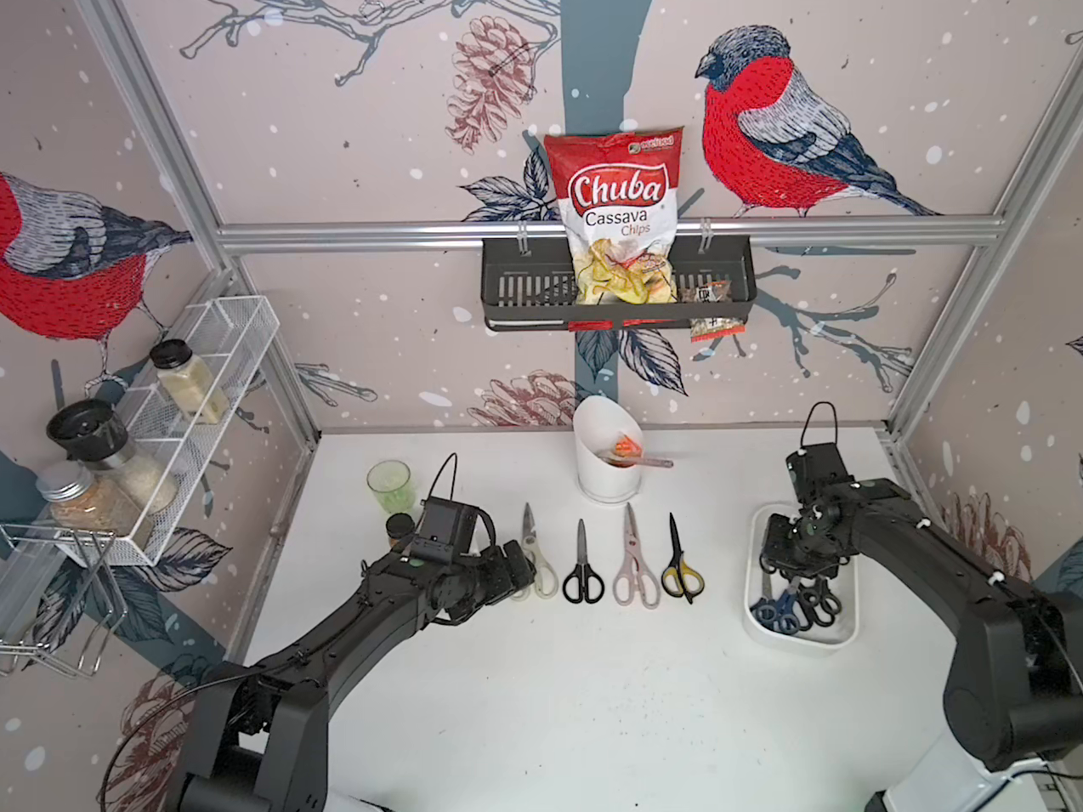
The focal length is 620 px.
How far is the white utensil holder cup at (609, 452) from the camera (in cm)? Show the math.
Physical size ≈ 19.2 cm
Opposite edges: (609, 398), (609, 506)
Apparent size = 506 − 398 = 108 px
Depth = focal length × physical size / apparent size = 620 × 19.2 / 108 = 110.2 cm
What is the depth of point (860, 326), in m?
1.135
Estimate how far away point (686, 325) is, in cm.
92.3
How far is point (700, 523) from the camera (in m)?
1.094
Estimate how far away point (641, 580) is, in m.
1.016
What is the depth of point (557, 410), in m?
1.248
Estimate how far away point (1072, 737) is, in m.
0.477
